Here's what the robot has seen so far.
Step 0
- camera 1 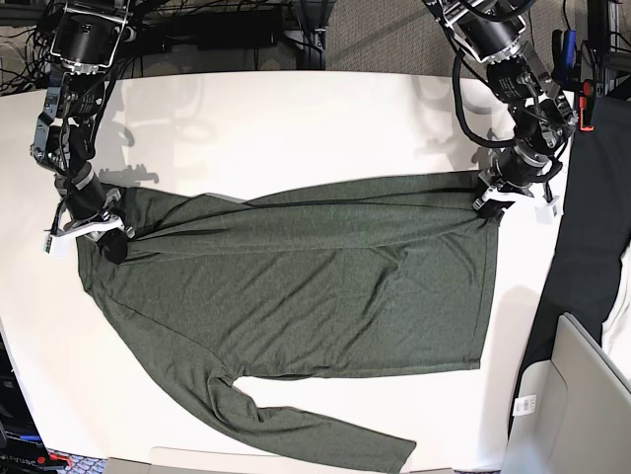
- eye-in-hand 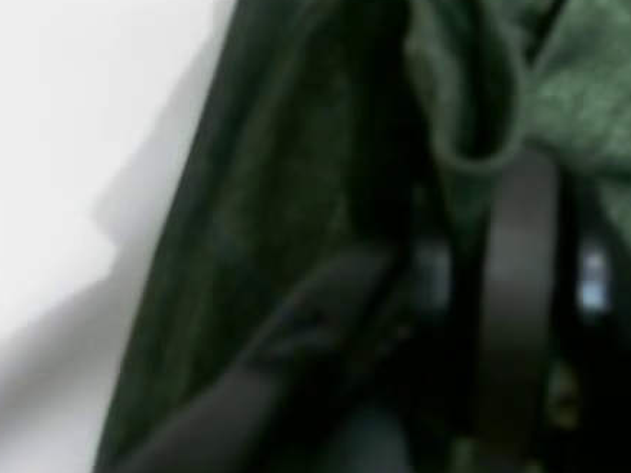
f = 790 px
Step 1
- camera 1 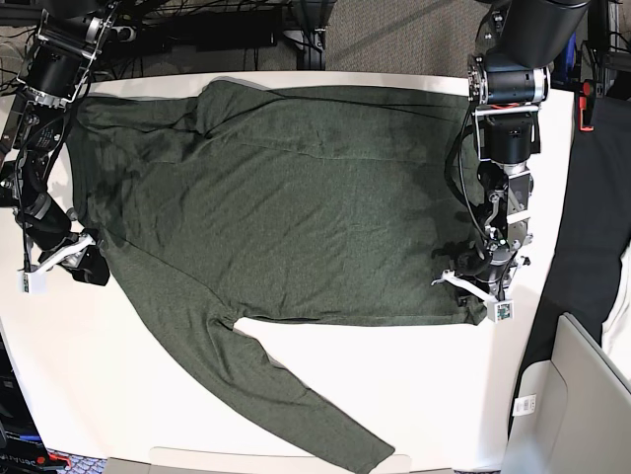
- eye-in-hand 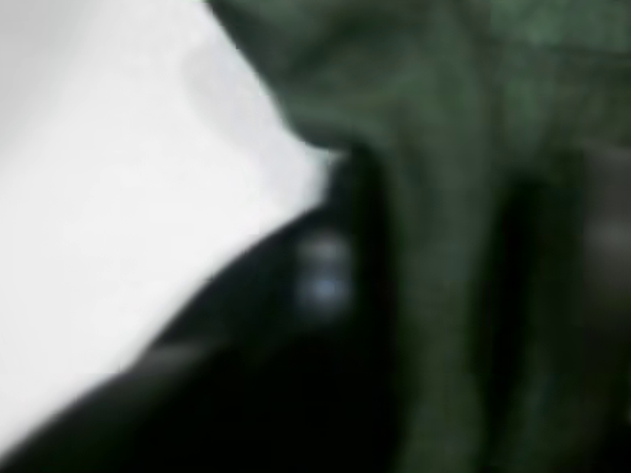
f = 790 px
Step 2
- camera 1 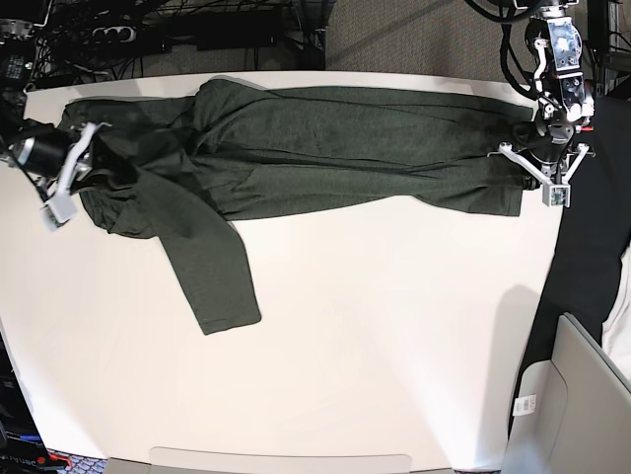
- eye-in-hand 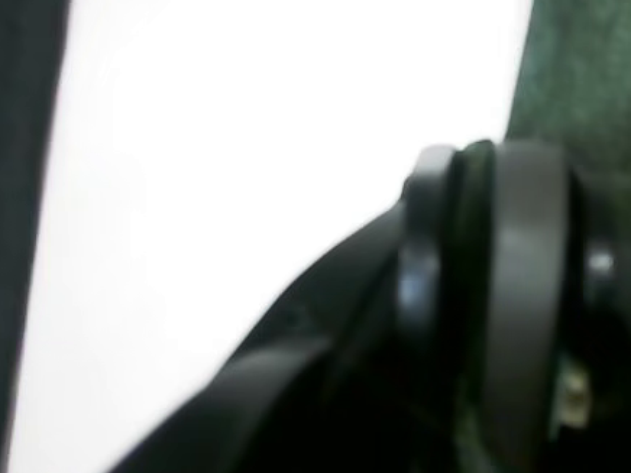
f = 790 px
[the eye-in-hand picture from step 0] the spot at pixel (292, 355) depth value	8.2 cm
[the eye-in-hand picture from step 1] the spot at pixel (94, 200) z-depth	11.7 cm
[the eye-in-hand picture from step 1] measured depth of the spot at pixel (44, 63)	12.4 cm
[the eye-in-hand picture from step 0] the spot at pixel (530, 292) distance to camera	9.0 cm
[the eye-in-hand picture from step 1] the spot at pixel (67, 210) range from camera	11.6 cm
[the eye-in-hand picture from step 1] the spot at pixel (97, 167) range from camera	11.8 cm
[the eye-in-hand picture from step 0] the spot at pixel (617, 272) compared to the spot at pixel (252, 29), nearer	the spot at pixel (617, 272)
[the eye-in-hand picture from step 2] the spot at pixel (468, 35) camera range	14.2 cm
